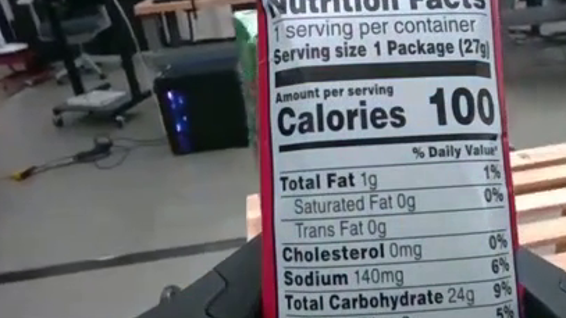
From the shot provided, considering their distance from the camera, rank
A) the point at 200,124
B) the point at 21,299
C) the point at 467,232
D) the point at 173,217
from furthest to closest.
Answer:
the point at 200,124
the point at 173,217
the point at 21,299
the point at 467,232

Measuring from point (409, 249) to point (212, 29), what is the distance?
3738mm

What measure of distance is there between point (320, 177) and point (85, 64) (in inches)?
172.73

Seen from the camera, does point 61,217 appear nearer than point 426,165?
No

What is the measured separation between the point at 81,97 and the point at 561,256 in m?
3.699

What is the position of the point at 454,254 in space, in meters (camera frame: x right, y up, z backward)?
(0.026, -0.014, -0.064)

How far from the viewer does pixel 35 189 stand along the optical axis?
2692mm

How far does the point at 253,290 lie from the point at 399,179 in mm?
27

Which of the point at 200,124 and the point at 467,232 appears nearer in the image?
the point at 467,232

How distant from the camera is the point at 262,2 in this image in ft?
0.236

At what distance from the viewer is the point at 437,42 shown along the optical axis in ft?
0.218

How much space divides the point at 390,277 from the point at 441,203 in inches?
0.53

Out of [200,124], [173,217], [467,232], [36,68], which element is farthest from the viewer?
[36,68]

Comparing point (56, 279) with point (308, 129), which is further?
point (56, 279)

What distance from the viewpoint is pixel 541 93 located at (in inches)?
123.94

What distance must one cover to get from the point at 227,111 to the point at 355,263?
2.749 m

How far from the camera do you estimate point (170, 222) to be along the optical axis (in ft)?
7.256

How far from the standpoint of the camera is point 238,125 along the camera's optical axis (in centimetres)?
282.1

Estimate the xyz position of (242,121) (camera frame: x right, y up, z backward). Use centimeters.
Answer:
(-23.6, 23.0, -281.3)

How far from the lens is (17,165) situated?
2.977 metres

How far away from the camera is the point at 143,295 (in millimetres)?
1795

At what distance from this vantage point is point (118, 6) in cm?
312.8

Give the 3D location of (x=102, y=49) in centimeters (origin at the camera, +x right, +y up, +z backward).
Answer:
(-148.7, 91.7, -395.2)
